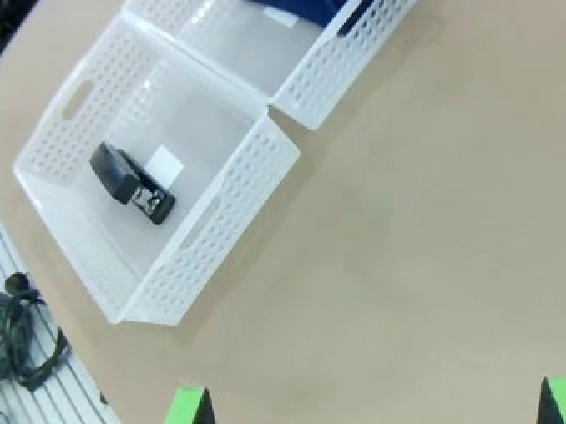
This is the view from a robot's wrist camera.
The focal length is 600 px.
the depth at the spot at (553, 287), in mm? 373 mm
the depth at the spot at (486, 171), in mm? 429 mm
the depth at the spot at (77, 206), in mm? 659 mm
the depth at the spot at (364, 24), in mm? 485 mm
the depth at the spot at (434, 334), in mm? 408 mm
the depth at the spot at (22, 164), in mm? 651 mm
